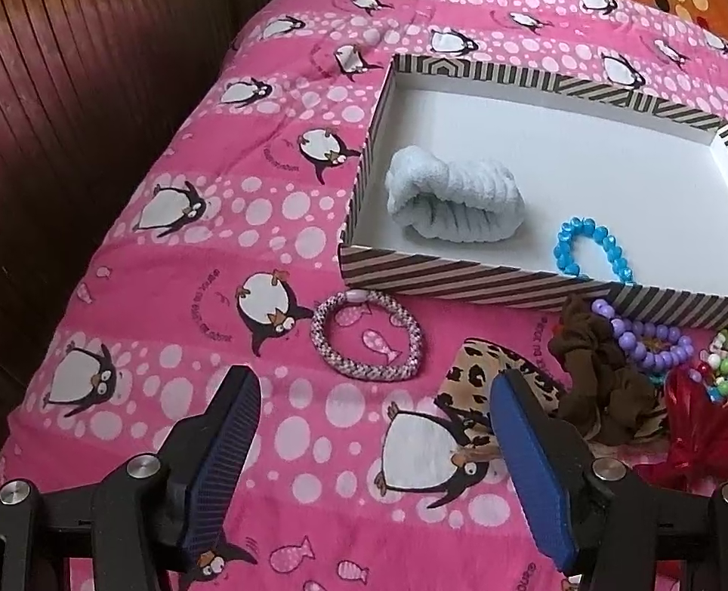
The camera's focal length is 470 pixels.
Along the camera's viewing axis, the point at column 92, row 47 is 36.0 cm out.
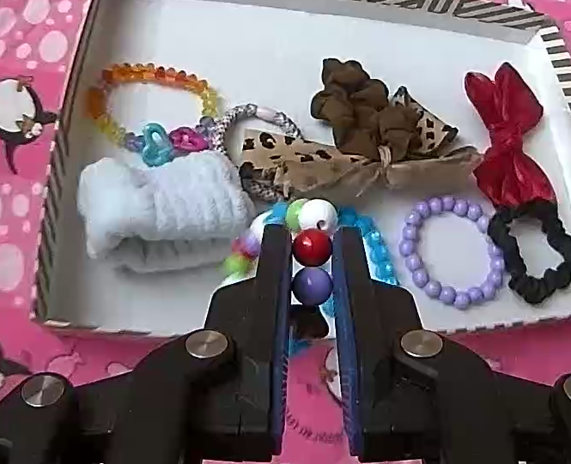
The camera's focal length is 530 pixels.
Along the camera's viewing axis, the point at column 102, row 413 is 7.2 cm out.
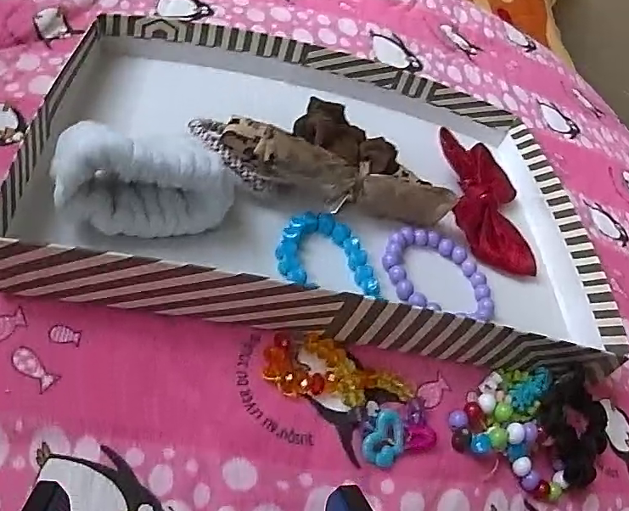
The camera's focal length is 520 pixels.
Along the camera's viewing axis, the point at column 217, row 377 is 20.5 cm out.
